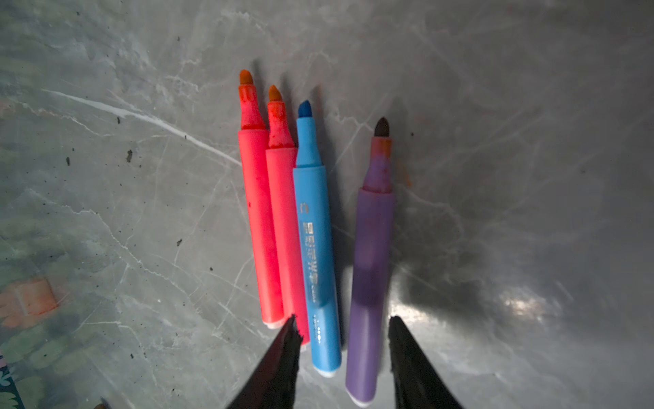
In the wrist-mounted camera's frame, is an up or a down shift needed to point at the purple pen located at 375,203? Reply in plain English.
For the jaws to point directly at the purple pen located at 375,203, the camera frame direction is up.

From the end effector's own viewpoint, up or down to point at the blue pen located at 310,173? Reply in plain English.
For the jaws to point directly at the blue pen located at 310,173, the camera frame direction is up.

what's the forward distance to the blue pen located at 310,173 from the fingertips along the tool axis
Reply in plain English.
Along where the gripper points, the separation between its tips and the blue pen located at 310,173 is 3.0 cm.

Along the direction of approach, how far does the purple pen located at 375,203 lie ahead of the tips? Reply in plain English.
In the pointing direction, the distance still to close between the jaws and the purple pen located at 375,203 is 1.8 cm.

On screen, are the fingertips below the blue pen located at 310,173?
Yes.

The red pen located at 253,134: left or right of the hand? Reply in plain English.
The lateral correction needed for the red pen located at 253,134 is to the left.

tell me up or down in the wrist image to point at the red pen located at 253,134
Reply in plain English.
In this camera frame, the fingers aim at the red pen located at 253,134 once they move up.

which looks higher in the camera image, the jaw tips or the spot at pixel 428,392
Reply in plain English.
The jaw tips are higher in the camera image.

